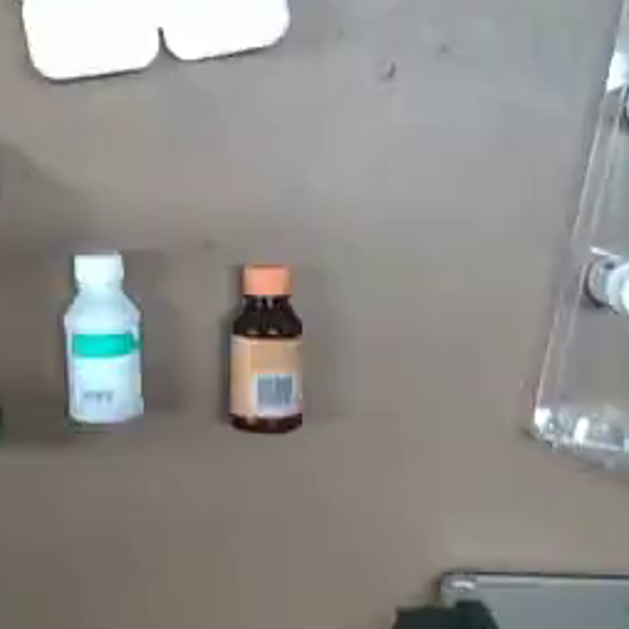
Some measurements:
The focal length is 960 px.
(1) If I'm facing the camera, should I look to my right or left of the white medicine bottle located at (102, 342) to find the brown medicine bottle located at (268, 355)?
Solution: left
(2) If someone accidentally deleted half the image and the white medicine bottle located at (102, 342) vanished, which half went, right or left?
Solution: left
